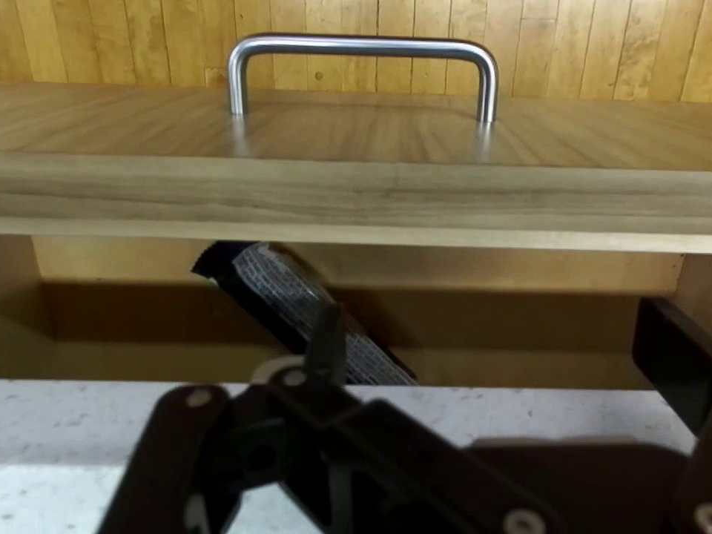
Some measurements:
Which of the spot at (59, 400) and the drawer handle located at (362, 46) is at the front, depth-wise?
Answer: It's the spot at (59, 400).
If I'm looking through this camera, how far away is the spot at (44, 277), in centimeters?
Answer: Roughly 29.2cm from the viewpoint.
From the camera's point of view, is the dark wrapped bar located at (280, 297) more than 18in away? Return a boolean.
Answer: false
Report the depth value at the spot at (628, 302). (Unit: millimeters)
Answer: The depth is 288mm.
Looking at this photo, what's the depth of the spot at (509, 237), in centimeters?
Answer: Looks like 16.6cm.
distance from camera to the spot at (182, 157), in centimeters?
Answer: 16.0cm from the camera.
